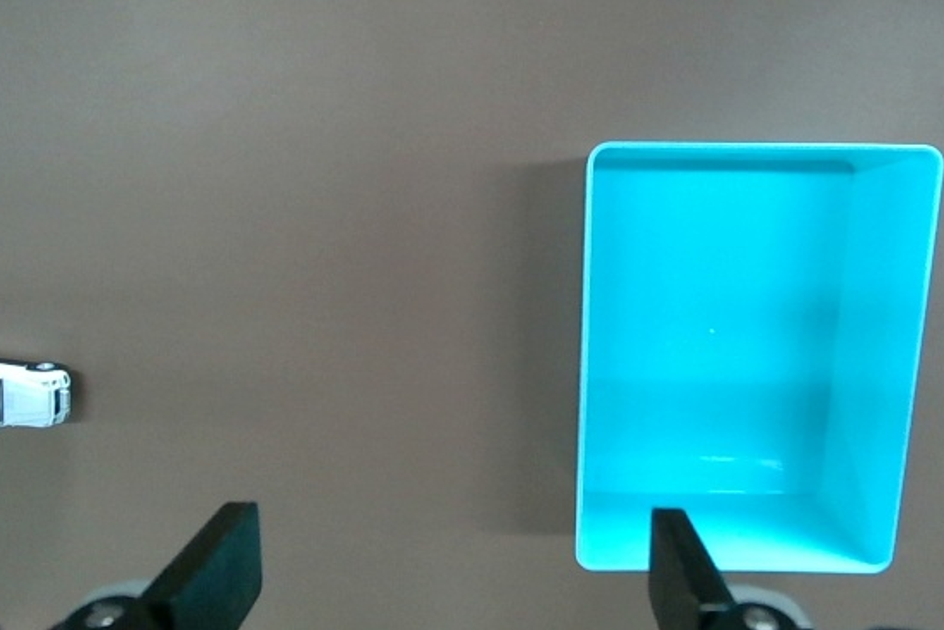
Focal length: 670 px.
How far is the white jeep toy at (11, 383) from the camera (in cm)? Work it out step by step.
True span ≈ 5.6 cm
Opposite edges: (11, 360), (11, 426)
Apparent span = 426 - 360 = 66 px
Depth = focal length * true span / apparent span = 670 * 5.6 / 66 = 56.8 cm
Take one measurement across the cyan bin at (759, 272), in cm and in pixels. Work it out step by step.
True span ≈ 25.5 cm
Opposite edges: (581, 352), (918, 362)
Apparent span = sqrt((918 - 581)^2 + (362 - 352)^2) = 337 px
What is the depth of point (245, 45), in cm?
53.7
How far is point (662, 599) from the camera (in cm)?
13.5
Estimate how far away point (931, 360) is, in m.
0.578
